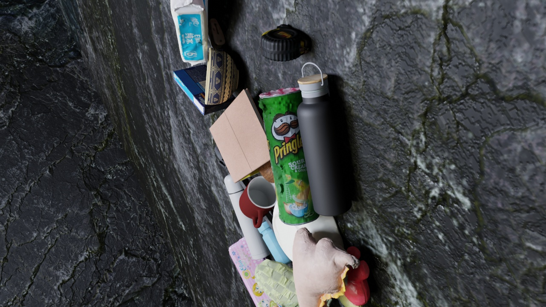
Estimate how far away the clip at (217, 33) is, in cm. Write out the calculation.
Opposite edges: (214, 18), (218, 48)
Actual size across the line of sight ≈ 6.1 cm
Size in the image = √((218 − 214)² + (48 − 18)²) = 30 px
Focal length ≈ 390 px
Distance from the camera = focal length × actual size / size in the image = 390 × 6.1 / 30 = 79.3 cm
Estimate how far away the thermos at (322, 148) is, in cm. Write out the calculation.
Opposite edges: (308, 62), (336, 215)
Actual size across the line of sight ≈ 23.4 cm
Size in the image = √((336 − 308)² + (215 − 62)²) = 156 px
Distance from the camera = focal length × actual size / size in the image = 390 × 23.4 / 156 = 58.5 cm
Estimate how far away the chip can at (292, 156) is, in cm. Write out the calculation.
Opposite edges: (278, 88), (303, 224)
Actual size across the line of sight ≈ 22.8 cm
Size in the image = √((303 − 278)² + (224 − 88)²) = 138 px
Distance from the camera = focal length × actual size / size in the image = 390 × 22.8 / 138 = 64.4 cm
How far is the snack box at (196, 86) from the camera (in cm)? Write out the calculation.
Opposite edges: (185, 68), (222, 109)
Actual size across the line of sight ≈ 12.5 cm
Size in the image = √((222 − 185)² + (109 − 68)²) = 55 px
Distance from the camera = focal length × actual size / size in the image = 390 × 12.5 / 55 = 88.6 cm
